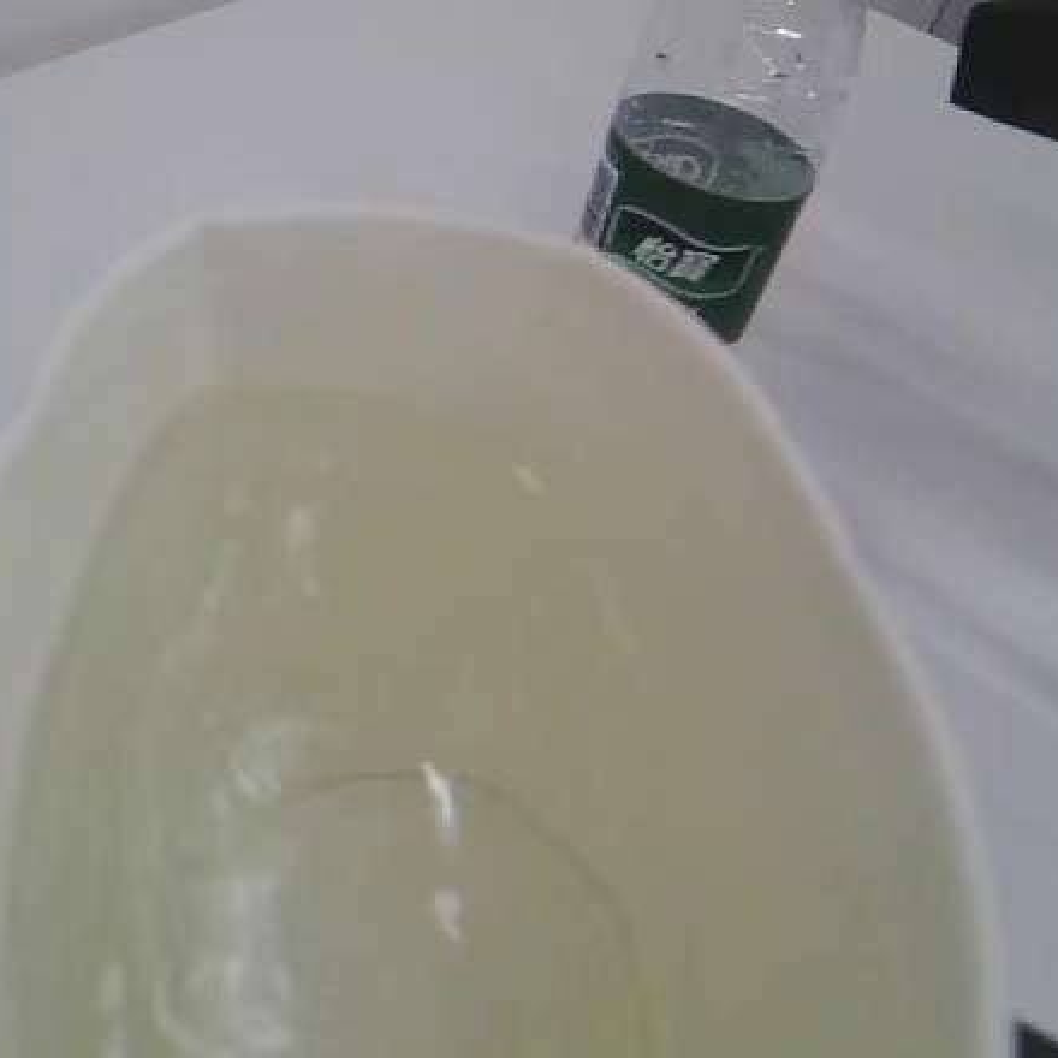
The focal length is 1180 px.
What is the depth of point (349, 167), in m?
0.474
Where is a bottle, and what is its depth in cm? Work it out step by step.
Location: (734, 94)
Opposite edges: (619, 106), (812, 178)
Span in pixels = √((812 − 619)² + (178 − 106)²) = 206 px
Actual span ≈ 6.1 cm
Distance = focal length × actual span ÷ span in pixels = 1180 × 6.1 ÷ 206 = 34.9 cm
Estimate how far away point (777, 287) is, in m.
0.450
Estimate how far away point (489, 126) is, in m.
0.510
